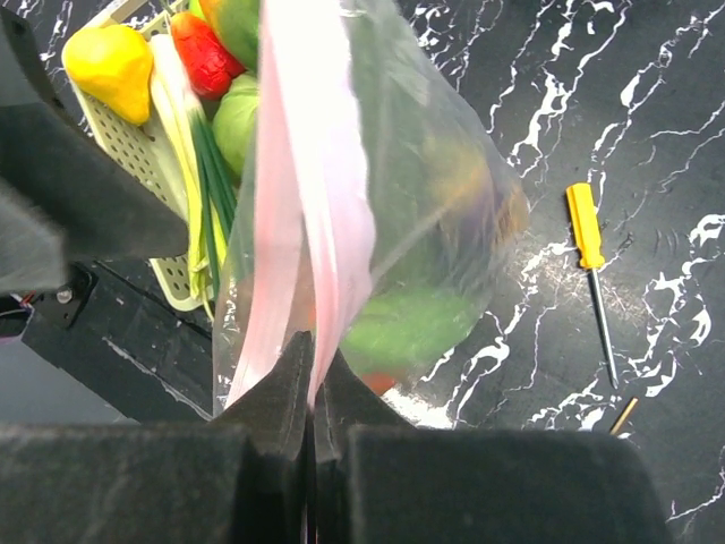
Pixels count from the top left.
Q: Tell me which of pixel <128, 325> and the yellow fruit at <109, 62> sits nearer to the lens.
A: yellow fruit at <109, 62>
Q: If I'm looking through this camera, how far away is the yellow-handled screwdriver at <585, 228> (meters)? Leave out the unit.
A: 0.406
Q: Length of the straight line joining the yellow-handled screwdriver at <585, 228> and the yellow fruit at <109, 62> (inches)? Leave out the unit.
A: 16.7
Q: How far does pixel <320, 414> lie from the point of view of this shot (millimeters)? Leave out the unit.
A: 85
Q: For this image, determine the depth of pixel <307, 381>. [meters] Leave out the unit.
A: 0.103
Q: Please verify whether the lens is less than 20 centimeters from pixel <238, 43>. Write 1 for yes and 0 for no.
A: 0
